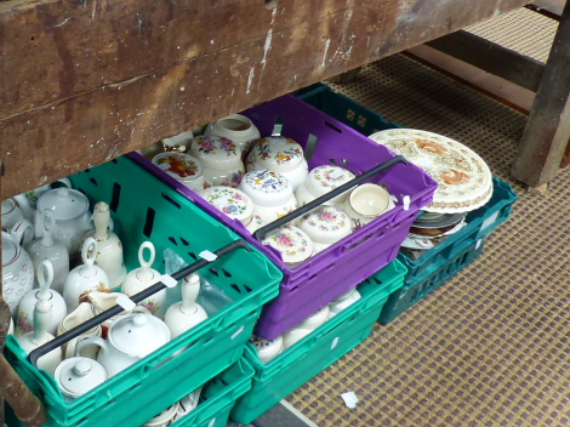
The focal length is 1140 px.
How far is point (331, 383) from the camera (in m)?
1.971
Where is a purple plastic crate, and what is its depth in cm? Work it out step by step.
Location: (353, 246)
Endpoints: (317, 309), (326, 115)
Size in pixels = sqrt((326 - 317)^2 + (309 - 115)^2) = 194 px
Physical size: about 32.4 cm
Depth = focal length * physical size / size in pixels = 1140 * 32.4 / 194 = 190.4 cm
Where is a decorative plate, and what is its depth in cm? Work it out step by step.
Location: (443, 168)
Endpoints: (378, 131), (488, 200)
Size in pixels = sqrt((488 - 378)^2 + (200 - 131)^2) = 130 px
Physical size: about 25.4 cm
Depth = focal length * physical size / size in pixels = 1140 * 25.4 / 130 = 222.7 cm
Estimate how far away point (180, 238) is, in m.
1.826
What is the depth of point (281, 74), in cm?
162.2
